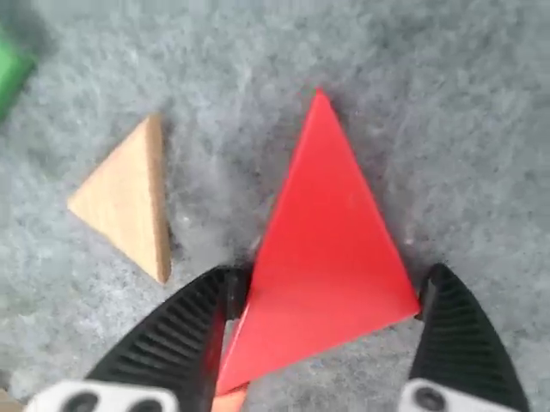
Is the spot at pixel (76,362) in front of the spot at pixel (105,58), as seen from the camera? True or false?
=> False.
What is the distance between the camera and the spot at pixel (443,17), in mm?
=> 89
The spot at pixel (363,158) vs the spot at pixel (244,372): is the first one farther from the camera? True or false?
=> False.
